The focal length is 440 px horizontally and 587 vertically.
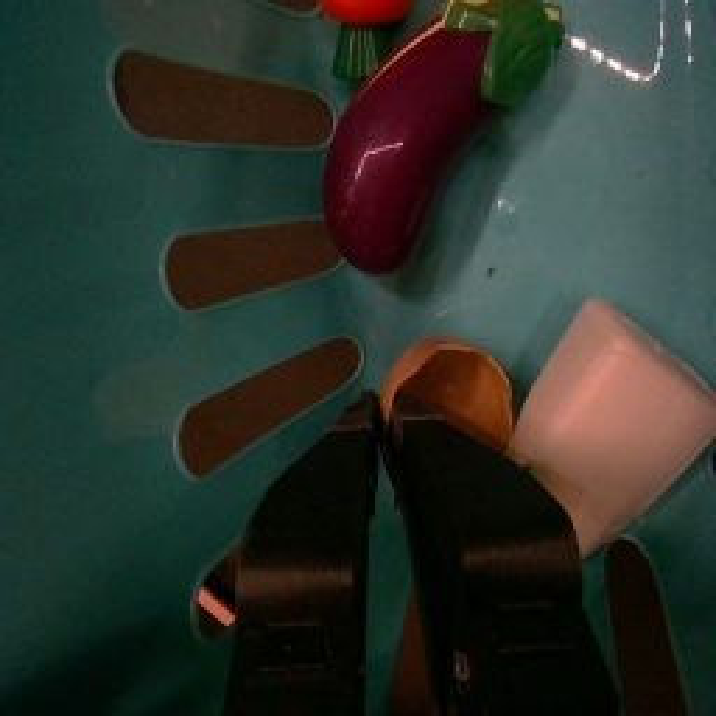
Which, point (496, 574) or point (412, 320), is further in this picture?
point (412, 320)

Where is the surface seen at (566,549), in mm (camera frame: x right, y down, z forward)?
(33, 24, 71)

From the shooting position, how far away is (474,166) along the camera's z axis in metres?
0.145

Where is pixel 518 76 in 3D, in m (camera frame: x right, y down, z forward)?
(0.044, -0.058, 0.121)

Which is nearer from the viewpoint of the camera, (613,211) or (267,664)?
(267,664)

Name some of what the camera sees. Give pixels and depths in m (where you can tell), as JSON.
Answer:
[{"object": "purple toy eggplant", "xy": [406, 155], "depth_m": 0.123}, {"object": "white rounded eggshell", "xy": [616, 406]}]

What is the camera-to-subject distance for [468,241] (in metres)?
0.150

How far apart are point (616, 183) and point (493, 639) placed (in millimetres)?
112

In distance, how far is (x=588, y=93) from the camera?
13.0 cm

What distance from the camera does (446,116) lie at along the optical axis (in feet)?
0.401

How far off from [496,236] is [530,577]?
97mm

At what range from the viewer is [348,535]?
7.3cm

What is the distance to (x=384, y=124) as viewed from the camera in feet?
0.400

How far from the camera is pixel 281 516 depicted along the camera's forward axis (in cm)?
7.8

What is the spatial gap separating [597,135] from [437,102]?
2.02 inches

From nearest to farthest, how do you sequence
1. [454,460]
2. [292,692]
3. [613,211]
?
1. [292,692]
2. [454,460]
3. [613,211]

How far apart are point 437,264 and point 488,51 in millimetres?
53

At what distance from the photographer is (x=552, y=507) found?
0.075 m
